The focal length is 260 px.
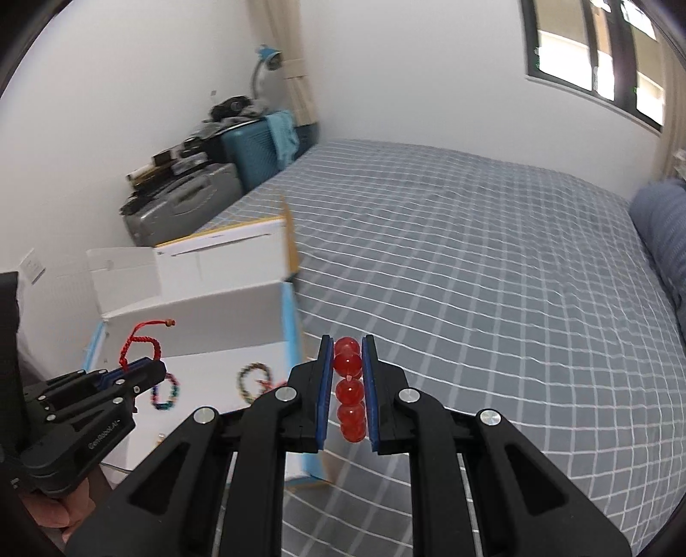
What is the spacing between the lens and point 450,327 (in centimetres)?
39.6

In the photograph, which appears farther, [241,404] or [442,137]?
[442,137]

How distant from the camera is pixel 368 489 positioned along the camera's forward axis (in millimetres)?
228

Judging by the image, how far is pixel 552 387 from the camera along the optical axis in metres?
0.279

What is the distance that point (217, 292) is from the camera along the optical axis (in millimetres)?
312

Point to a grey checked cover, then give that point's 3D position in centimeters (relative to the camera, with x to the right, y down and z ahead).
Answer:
(493, 266), at (30.7, -2.7, 50.8)

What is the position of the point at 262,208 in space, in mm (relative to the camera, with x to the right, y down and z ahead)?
(-289, -230, 809)

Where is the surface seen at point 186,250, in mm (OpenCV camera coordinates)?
(-366, -63, 505)

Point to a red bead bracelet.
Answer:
(350, 390)

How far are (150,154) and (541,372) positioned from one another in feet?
4.351

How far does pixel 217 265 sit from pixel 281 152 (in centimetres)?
70.4

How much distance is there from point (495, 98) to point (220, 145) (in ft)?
3.657

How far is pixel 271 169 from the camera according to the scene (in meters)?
1.019

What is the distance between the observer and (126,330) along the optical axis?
1.016 feet

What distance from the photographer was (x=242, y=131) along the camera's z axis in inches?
33.54

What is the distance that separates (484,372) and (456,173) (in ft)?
2.467

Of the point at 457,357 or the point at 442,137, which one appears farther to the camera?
the point at 442,137

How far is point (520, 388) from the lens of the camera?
11.51 inches
